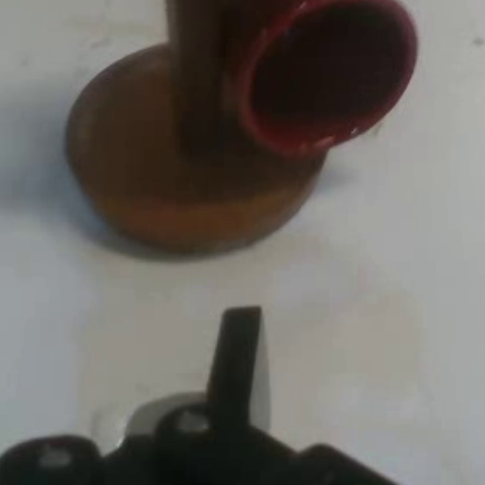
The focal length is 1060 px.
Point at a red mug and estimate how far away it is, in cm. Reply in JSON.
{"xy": [323, 48], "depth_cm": 58.2}
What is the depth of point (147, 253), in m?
0.555
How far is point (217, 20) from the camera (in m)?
0.518
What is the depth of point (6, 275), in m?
0.544
